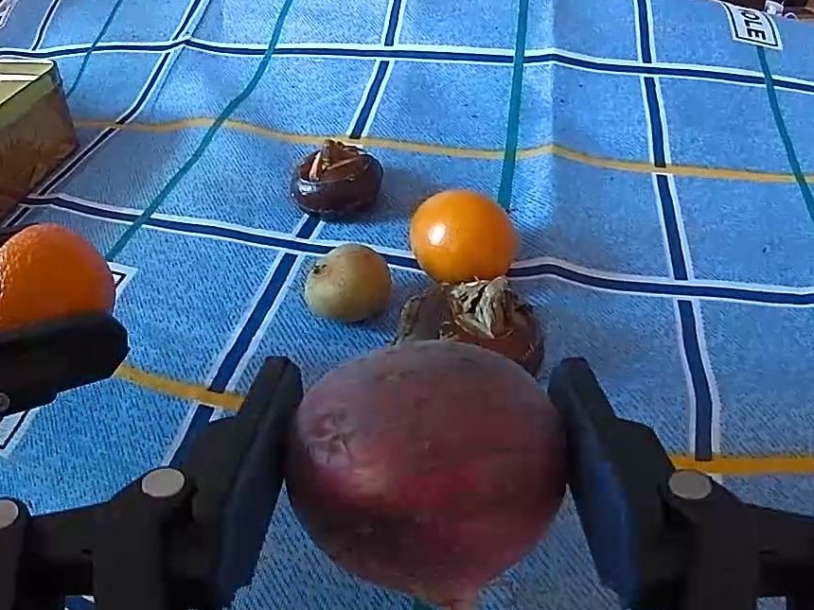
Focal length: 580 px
Of the small orange at column 48, row 270 and the small yellow fruit at column 348, row 284, which lies nearer to the camera?
(1) the small yellow fruit (2) the small orange
-> (2) the small orange
How broad is the small yellow fruit at column 348, row 284? No need to be exact.
-> 0.03 metres.
